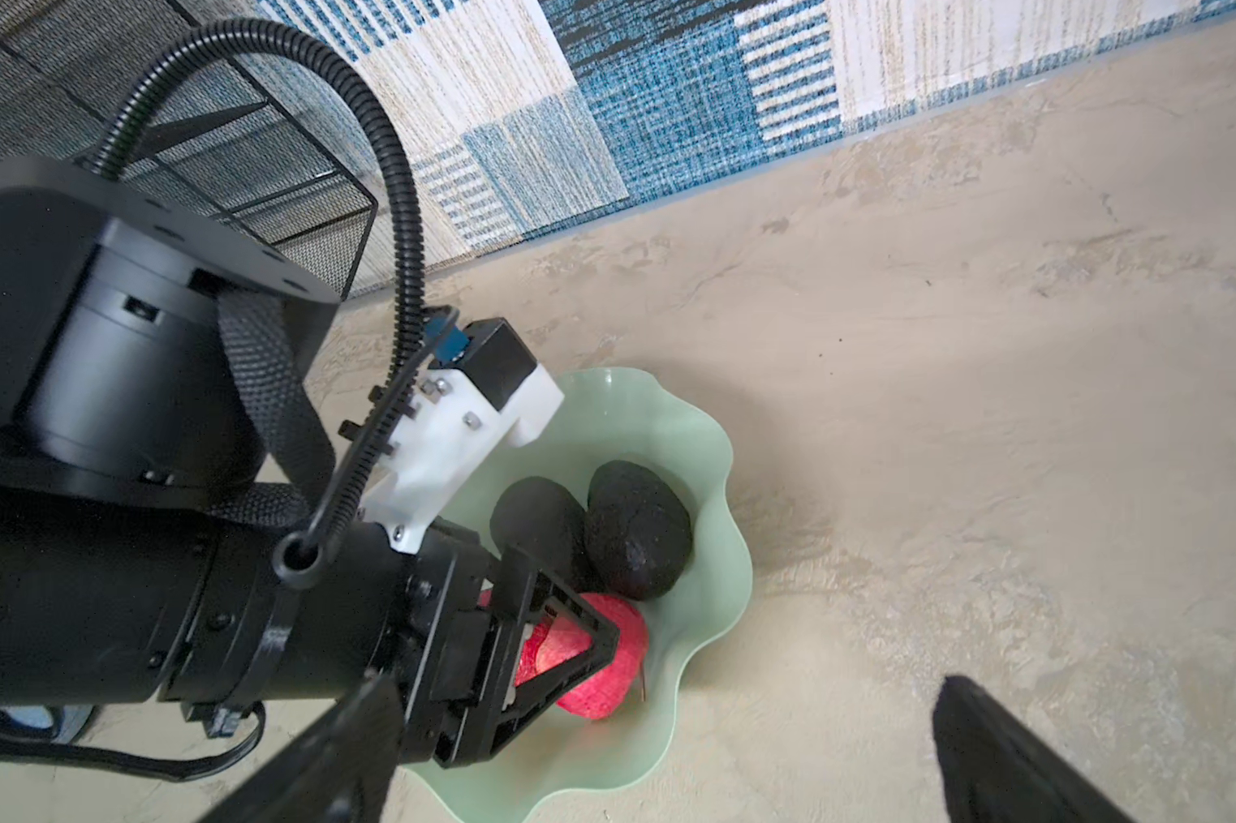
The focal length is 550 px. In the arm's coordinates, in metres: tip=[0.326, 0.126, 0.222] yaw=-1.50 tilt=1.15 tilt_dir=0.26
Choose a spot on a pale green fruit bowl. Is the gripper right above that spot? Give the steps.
Pale green fruit bowl: pixel (618, 417)
Spot straight below the gripper: (835, 789)
Gap right in the image ≈ -0.094 m
Gap up in the image ≈ 0.187 m
Image right, in the arm's axes = (cos(yaw), sin(yaw)) = (cos(-1.50), sin(-1.50)) = (0.071, -0.997)
Image up, in the arm's axes = (-sin(yaw), cos(yaw)) = (0.997, 0.071)
Move = gap right * image right + gap up * image up = -0.094 * (0.071, -0.997) + 0.187 * (0.997, 0.071) = (0.180, 0.107) m
New position = tip + move = (0.326, 0.126) + (0.180, 0.107) = (0.506, 0.233) m
Length of the move = sqrt(0.180^2 + 0.107^2) = 0.209 m
Lined up (within 0.02 m)? 0.209 >= 0.02, so no
